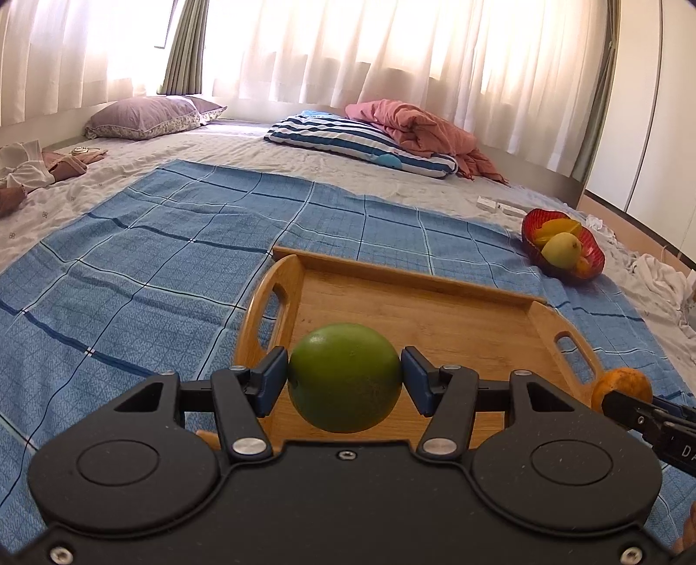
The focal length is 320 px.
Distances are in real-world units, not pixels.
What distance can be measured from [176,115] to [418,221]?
3.615ft

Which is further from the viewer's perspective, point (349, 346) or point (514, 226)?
point (514, 226)

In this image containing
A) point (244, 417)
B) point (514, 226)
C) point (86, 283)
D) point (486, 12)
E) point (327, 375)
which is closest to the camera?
point (244, 417)

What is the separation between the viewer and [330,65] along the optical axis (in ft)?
4.420

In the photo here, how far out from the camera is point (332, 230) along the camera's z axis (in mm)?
482

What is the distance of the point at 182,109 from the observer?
3.703 feet

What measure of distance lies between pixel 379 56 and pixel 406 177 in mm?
829

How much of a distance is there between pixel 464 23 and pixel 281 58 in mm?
932

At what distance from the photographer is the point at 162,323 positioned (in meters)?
0.251

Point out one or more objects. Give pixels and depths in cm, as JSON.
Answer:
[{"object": "green fruit", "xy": [345, 382], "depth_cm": 12.4}, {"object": "purple pillow", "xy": [144, 117], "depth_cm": 90.6}, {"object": "wooden tray", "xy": [417, 312], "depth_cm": 33.7}, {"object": "blue checked cloth", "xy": [130, 269], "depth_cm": 29.7}]

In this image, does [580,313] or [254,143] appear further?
[254,143]

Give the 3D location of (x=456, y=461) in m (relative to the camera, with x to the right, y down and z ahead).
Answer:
(0.022, 0.038, 0.055)

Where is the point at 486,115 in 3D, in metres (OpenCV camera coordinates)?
(0.712, -0.813, 1.409)

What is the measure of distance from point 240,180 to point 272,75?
1128 millimetres

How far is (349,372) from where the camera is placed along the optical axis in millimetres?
125

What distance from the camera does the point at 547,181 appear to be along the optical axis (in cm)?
154.4

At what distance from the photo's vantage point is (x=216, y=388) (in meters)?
0.084

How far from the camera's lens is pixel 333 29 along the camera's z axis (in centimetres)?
123.4
